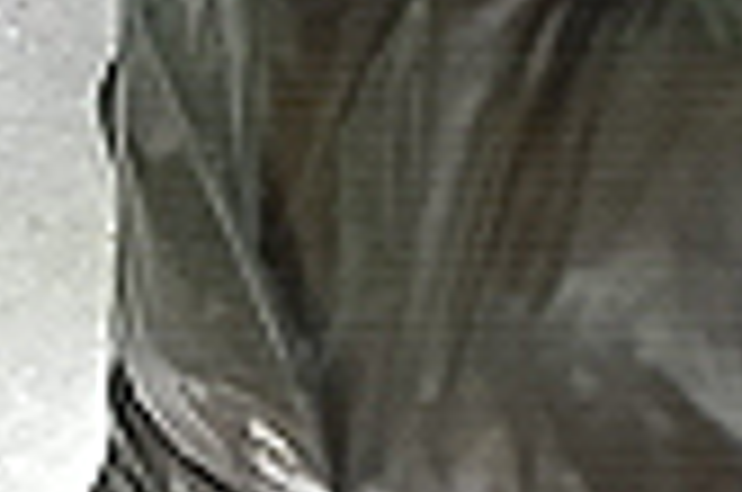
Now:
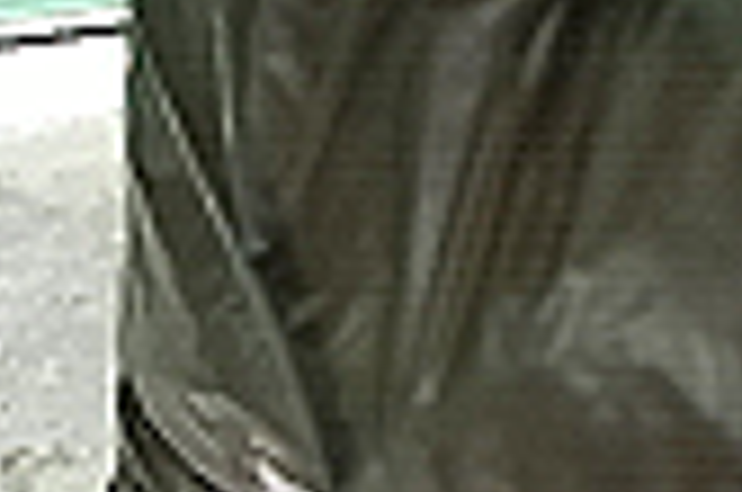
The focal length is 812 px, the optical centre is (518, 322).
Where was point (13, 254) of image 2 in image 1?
out of view
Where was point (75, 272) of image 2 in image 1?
out of view
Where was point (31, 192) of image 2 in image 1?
out of view
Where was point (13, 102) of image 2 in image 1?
out of view
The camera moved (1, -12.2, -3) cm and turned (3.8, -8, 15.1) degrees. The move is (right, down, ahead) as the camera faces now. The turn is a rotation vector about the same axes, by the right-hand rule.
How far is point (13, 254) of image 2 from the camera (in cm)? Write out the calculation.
Match in image 1: out of view, so can't triangulate
Estimated depth ~ 68.6 cm
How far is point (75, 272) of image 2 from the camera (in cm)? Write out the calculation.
Match in image 1: out of view, so can't triangulate
Estimated depth ~ 68.9 cm
